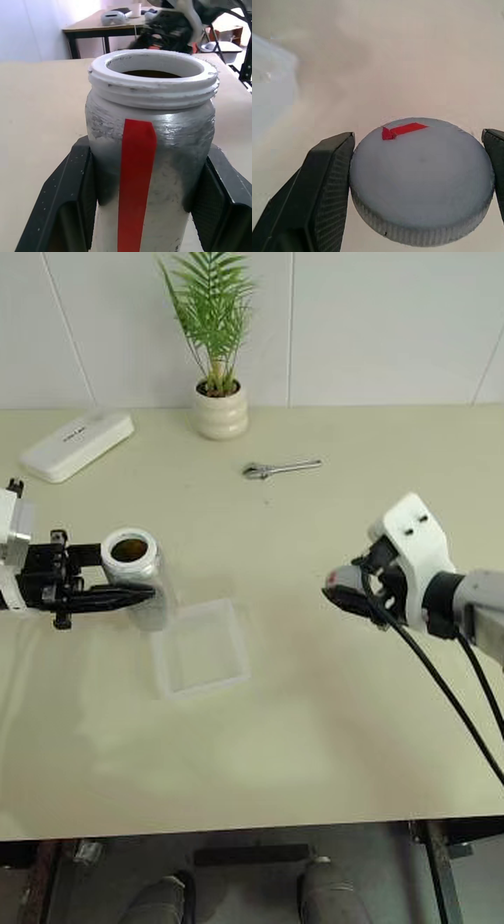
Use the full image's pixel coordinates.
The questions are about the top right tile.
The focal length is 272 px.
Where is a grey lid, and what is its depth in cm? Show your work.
Pixel: (422, 178)
Edges: (349, 182), (494, 182)
Size in pixels = 494 - 349 = 145 px
Actual size ≈ 4.7 cm
Depth = focal length × actual size / size in pixels = 272 × 4.7 / 145 = 8.8 cm
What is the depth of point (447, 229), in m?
0.074
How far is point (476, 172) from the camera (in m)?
0.088
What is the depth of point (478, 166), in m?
0.090
